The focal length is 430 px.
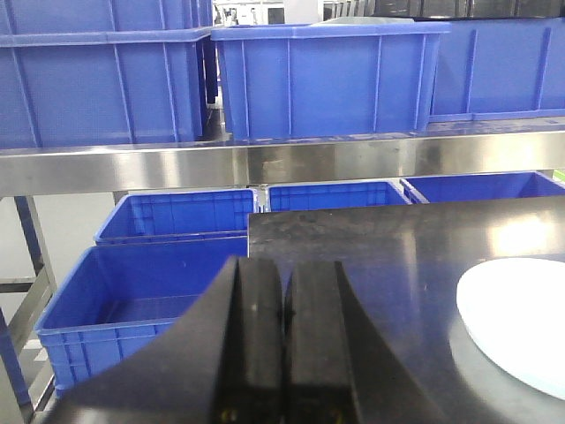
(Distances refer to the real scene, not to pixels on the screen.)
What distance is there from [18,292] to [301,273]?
1653mm

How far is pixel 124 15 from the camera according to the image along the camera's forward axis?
593 millimetres

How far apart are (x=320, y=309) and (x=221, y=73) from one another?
1.984 feet

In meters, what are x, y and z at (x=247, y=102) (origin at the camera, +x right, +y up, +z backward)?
(-0.036, 0.136, -0.658)

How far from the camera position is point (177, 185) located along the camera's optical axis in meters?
0.635

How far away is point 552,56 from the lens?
0.765m

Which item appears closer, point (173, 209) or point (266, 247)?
point (266, 247)

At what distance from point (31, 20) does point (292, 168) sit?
1.319 ft

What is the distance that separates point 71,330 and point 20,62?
476 mm

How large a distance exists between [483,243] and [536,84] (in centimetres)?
40.7

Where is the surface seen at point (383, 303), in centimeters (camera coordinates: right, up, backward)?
(11.1, -11.0, -43.6)

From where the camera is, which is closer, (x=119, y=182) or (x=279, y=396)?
(x=279, y=396)

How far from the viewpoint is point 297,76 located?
0.649 metres

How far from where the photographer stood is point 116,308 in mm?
1138

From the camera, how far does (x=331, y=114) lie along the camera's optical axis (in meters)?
0.674

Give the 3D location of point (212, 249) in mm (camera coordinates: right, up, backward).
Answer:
(-155, -148, -1135)

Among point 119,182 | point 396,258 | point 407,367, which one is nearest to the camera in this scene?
point 407,367

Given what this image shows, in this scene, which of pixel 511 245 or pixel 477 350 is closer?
pixel 477 350

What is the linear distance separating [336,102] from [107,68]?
0.335 m

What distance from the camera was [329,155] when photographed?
2.049 ft

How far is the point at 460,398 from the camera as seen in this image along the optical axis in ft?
1.071

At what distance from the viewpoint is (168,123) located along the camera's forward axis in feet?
2.134

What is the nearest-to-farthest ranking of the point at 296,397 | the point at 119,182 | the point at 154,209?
1. the point at 296,397
2. the point at 119,182
3. the point at 154,209
